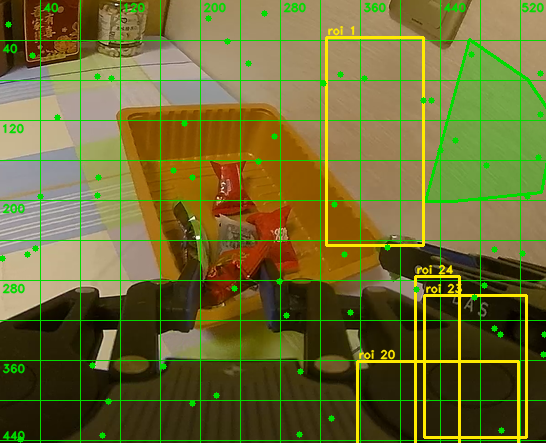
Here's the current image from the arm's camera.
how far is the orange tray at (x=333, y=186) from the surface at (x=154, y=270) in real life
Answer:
Around 20.9 centimeters, point to point.
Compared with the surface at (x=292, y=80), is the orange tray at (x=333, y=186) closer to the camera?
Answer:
Yes.
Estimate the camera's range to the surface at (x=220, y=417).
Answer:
5.1 centimeters or so.
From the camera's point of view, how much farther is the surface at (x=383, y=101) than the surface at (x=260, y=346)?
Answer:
That's about 8.6 centimeters.
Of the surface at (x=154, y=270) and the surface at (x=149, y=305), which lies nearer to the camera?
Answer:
The surface at (x=149, y=305) is nearer the lens.
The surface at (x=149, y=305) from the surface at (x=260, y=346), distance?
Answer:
Looks like 22.9 centimeters.
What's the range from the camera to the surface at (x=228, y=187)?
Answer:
Maybe 38.3 centimeters.
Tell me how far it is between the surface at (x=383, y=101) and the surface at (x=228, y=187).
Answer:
Around 21.2 centimeters.
